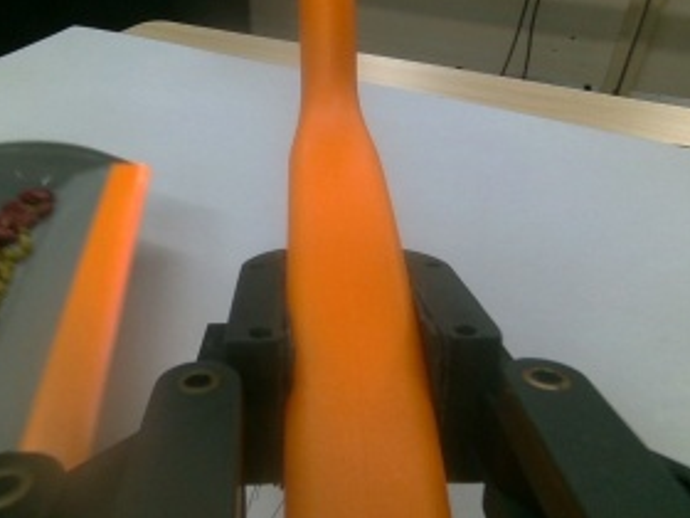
From the camera, how far is the spot at (x=163, y=235)?
Answer:
26.6 centimeters
Estimate how far from the lens the spot at (x=383, y=28) is.
Answer:
144.1 centimeters
Compare the spot at (x=385, y=430) with the spot at (x=447, y=181): which one is closer to the camera?
Answer:
the spot at (x=385, y=430)
Compare the depth of the spot at (x=119, y=1) and the spot at (x=220, y=161); which is closer to the camera?
Answer:
the spot at (x=220, y=161)
Guess how far the spot at (x=634, y=75) is from the lens.
Answer:
128.2 centimeters
What is the Euclidean distance between the spot at (x=634, y=75) and the spot at (x=447, y=181)?
Answer:
121.0 centimeters
